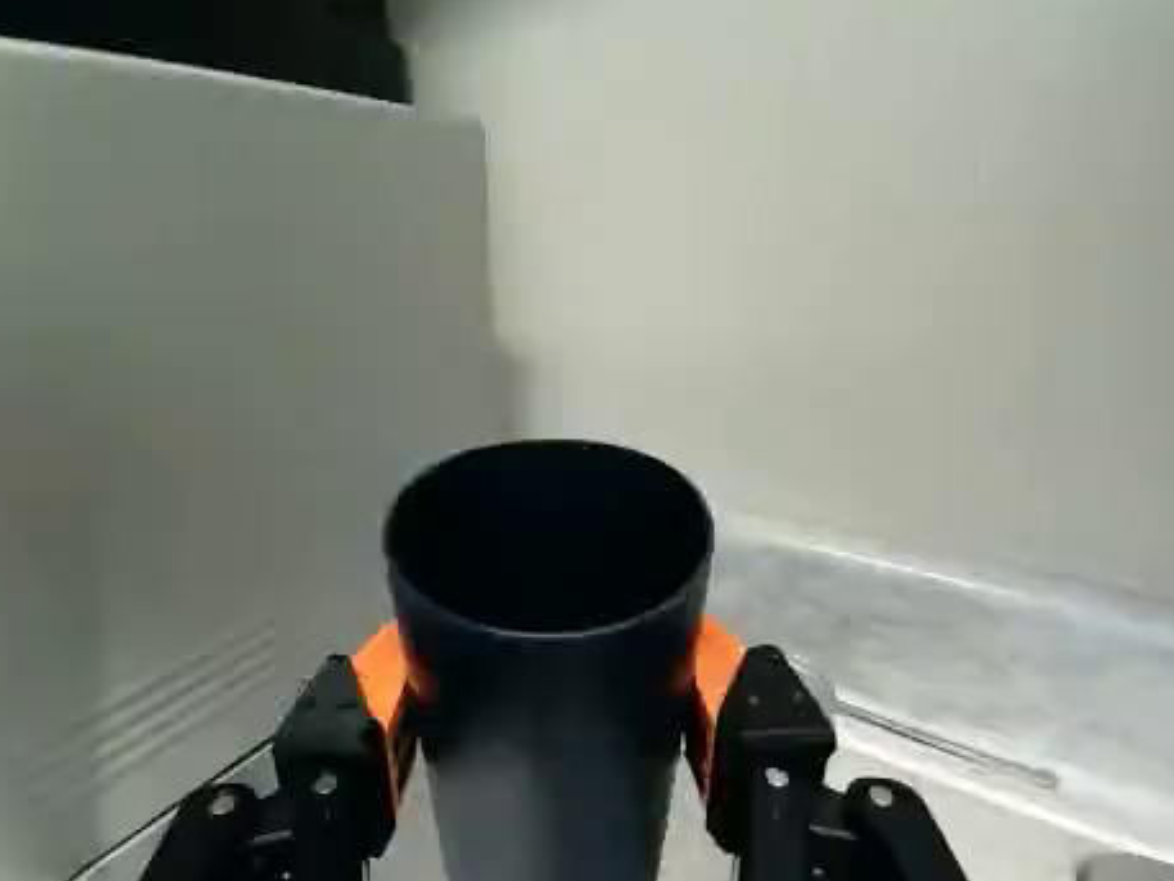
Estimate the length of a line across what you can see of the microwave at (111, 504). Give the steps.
True size ≈ 30.2 cm
Edges: (111, 57), (111, 846)
Size in pixels = 846 - 57 = 789 px
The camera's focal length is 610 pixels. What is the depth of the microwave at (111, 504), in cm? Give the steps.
Distance = focal length · true size / size in pixels = 610 · 30.2 / 789 = 23.3 cm
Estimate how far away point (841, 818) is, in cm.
12.0
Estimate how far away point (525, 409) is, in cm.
48.1
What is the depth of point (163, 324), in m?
0.230
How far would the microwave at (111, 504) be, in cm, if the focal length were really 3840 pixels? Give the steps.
Distance = focal length · true size / size in pixels = 3840 · 30.2 / 789 = 147.0 cm
